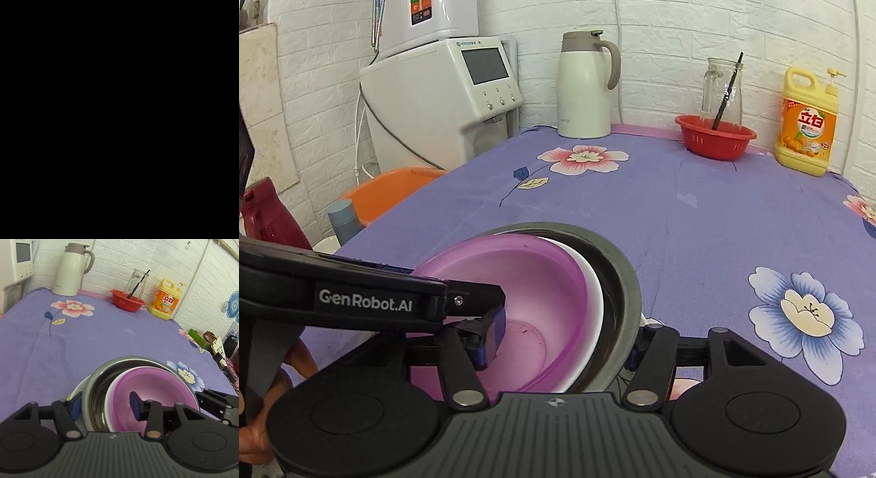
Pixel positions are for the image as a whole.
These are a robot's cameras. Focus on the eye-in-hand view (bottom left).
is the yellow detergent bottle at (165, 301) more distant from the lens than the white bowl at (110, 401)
yes
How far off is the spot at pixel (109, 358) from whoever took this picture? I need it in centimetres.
29.4 cm
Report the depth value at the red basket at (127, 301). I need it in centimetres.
57.8 cm
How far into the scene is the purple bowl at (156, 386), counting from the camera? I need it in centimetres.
16.5 cm
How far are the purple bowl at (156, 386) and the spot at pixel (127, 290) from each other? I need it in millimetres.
558 mm
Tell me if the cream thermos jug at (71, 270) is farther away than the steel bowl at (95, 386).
yes
